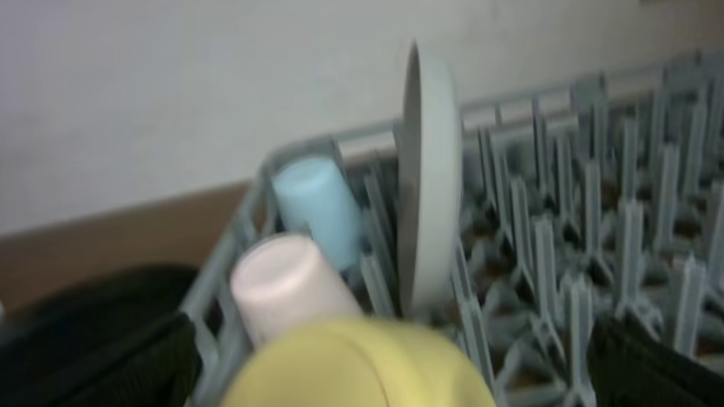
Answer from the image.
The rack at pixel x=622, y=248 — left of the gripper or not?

Nope.

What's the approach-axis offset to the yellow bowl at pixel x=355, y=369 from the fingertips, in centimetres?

3 cm.

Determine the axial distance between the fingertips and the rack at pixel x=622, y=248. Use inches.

6 in.

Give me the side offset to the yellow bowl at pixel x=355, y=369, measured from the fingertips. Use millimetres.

Left: 12 mm.

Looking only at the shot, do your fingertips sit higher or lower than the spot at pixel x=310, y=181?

Lower.

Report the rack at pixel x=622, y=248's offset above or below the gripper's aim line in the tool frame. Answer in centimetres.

Down: 7 cm.

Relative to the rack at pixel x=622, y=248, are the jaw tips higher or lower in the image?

Lower.

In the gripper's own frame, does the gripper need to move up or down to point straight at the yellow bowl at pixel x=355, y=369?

Down.

